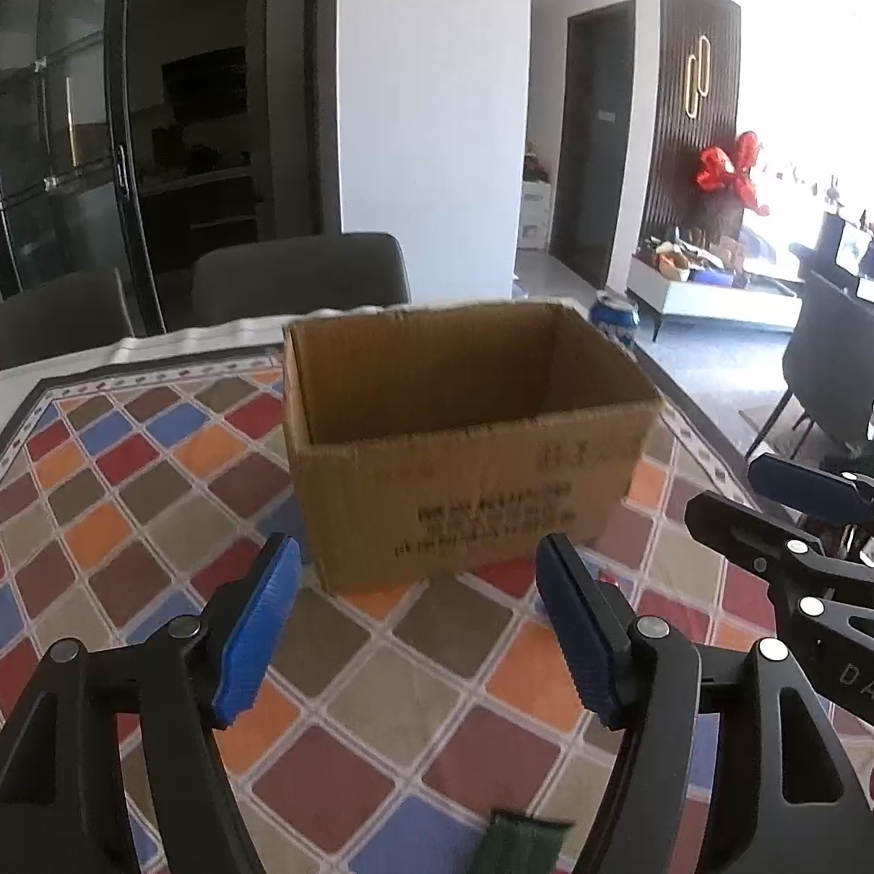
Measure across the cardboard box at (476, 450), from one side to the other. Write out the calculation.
Actual size ≈ 19.7 cm
Edges: (461, 307), (488, 561)
Size in the image = √((488 - 461)² + (561 - 307)²) = 255 px
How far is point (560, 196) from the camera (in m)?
3.094
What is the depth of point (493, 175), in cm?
127.0
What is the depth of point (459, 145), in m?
1.191
